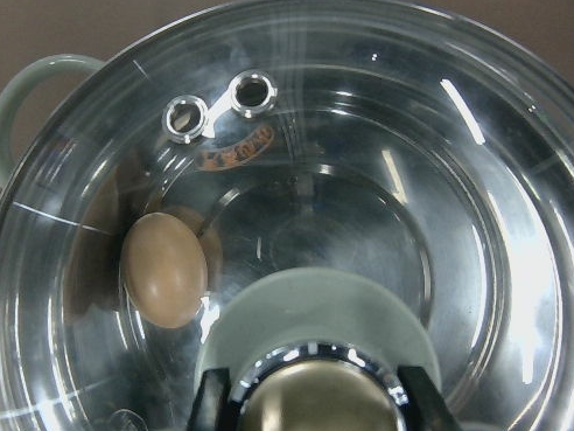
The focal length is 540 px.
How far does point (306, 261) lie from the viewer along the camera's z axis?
0.282 metres

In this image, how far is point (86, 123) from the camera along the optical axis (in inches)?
7.88

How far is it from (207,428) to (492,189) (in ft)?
0.528

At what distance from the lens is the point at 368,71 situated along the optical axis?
0.207 m

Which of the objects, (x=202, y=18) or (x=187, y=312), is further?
(x=187, y=312)

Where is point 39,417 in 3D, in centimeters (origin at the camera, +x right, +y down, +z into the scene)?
(-9.6, 7.8, 20.9)

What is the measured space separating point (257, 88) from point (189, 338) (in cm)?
12.8

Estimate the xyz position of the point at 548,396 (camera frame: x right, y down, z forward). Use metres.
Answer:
(0.104, 0.072, 0.219)

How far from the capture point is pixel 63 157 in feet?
0.661

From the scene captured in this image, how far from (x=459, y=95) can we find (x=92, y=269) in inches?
6.54

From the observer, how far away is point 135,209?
9.76 inches

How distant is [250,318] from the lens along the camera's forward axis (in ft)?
0.516

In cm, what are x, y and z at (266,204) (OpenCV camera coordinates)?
(-1.0, -0.5, 27.5)

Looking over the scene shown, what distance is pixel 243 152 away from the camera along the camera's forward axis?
251mm

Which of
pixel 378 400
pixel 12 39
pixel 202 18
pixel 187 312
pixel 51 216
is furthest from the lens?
pixel 12 39

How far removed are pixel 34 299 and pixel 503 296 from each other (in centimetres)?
19.9

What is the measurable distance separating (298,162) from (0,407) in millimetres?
159

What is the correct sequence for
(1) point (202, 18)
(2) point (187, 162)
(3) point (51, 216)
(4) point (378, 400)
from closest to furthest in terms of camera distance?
(4) point (378, 400) < (1) point (202, 18) < (3) point (51, 216) < (2) point (187, 162)

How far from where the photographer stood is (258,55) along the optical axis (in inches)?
8.02

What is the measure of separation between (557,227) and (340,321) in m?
0.109

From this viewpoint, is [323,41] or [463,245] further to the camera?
[463,245]

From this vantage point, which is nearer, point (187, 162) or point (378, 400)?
point (378, 400)

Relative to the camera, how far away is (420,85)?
20.5 cm
